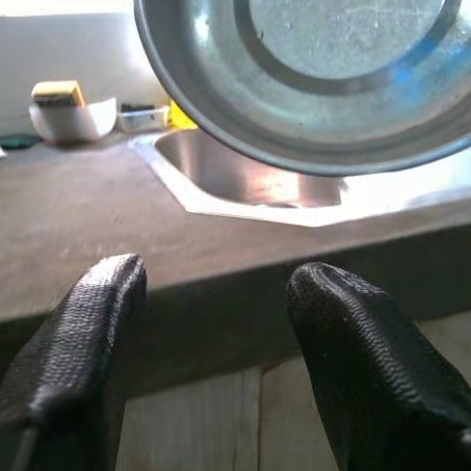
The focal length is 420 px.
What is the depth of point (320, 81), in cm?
16.8
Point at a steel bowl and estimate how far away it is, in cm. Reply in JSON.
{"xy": [322, 80], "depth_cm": 16.7}
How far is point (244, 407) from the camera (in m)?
0.307
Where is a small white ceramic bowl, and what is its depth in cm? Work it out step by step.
Pixel: (58, 124)
Endpoints: (32, 124), (115, 119)
Span in the image = sqrt((115 - 32)**2 + (124 - 119)**2) = 83 px
Actual span ~ 12.0 cm
Distance = focal length * actual span / span in the image = 420 * 12.0 / 83 = 60.7 cm
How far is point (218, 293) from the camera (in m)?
0.233
